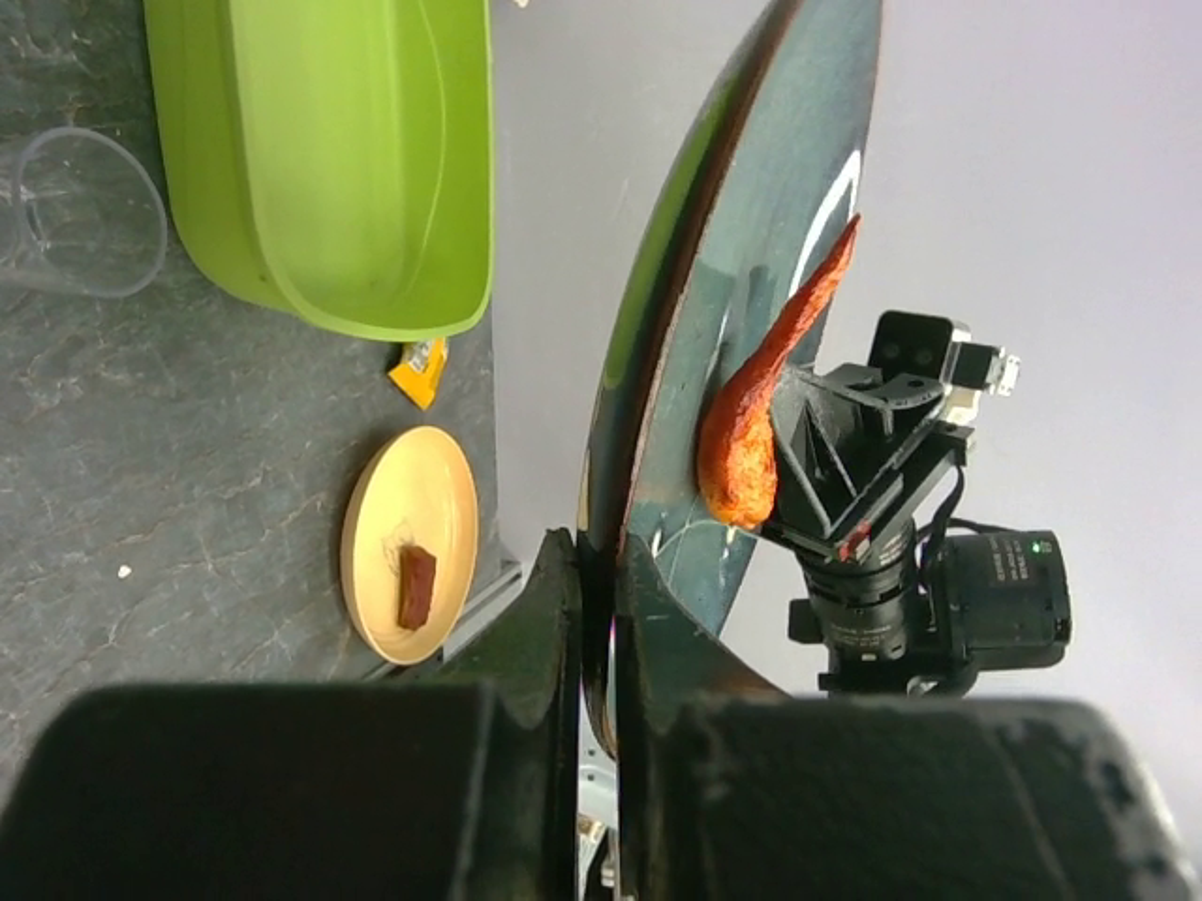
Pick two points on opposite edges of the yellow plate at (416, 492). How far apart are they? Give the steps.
True size ≈ 19.6 cm
Edges: (410, 432), (410, 663)
Size in the image = 663 - 432 = 231 px
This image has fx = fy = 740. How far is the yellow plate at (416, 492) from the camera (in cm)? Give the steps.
Depth = focal length · true size / size in the image = 740 · 19.6 / 231 = 62.8 cm
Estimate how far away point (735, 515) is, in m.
0.222
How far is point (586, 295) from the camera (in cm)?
81.2
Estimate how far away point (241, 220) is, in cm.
36.2
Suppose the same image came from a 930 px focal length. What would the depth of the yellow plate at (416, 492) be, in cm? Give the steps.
Depth = focal length · true size / size in the image = 930 · 19.6 / 231 = 78.9 cm
